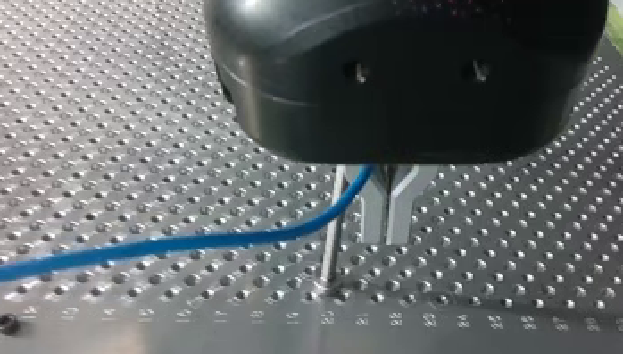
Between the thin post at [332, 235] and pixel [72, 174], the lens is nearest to the thin post at [332, 235].
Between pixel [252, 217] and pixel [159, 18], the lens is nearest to pixel [252, 217].
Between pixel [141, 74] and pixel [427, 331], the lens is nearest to pixel [427, 331].
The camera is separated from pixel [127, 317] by 299 millimetres.
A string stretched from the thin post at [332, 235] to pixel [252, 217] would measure 87 millimetres.
